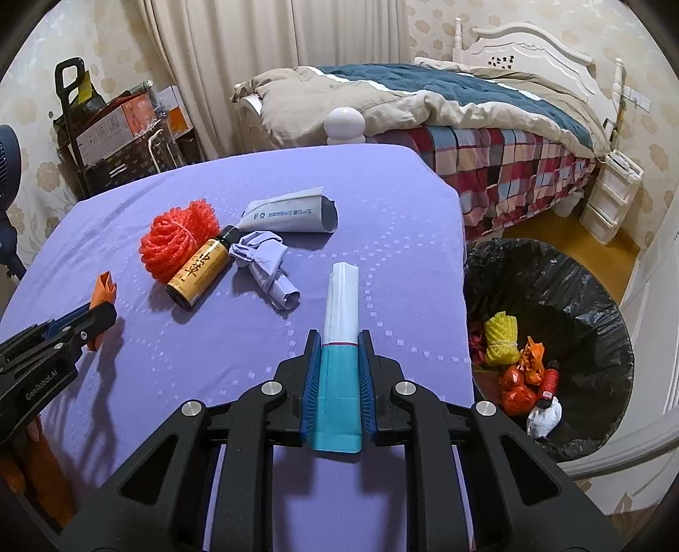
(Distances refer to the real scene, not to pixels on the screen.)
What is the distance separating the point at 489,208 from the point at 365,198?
0.607 m

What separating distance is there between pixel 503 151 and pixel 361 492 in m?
0.760

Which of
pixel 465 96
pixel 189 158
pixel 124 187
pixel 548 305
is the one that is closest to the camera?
pixel 548 305

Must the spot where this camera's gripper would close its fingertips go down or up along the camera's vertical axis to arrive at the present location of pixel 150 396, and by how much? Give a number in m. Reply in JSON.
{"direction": "down", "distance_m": 0.041}

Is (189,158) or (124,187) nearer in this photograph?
(124,187)

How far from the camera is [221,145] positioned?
168.2cm

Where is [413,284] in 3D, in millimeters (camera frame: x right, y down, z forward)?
(46, 7, 159)

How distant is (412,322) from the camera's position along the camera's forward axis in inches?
5.57

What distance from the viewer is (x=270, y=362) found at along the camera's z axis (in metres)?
0.133

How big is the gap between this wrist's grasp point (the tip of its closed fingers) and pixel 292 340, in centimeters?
3.0

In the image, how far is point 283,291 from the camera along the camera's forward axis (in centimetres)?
15.0

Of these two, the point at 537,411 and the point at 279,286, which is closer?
the point at 279,286

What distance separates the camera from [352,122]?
32.4 centimetres

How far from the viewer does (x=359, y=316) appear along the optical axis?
14.7 cm

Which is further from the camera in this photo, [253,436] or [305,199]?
[305,199]

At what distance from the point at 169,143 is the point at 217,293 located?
153.3 centimetres

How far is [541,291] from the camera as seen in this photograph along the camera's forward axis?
0.923 ft

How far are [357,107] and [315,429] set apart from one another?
43.6cm

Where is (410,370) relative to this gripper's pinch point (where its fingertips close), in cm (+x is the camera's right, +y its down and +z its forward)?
(3.4, 1.2, -0.7)

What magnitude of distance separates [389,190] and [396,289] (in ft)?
0.384

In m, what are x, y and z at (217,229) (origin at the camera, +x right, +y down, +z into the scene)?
(-0.101, -0.037, 0.198)

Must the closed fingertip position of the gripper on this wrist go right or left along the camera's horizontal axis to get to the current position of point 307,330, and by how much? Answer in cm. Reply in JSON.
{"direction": "left", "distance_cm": 1.9}

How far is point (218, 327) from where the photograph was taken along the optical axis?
0.497 feet

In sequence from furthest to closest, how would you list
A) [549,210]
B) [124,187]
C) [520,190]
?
[549,210] > [520,190] > [124,187]

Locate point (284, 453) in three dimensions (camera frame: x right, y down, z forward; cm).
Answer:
(-2.6, 8.4, 10.0)

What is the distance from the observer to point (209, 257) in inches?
6.62

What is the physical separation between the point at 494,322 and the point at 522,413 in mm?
136
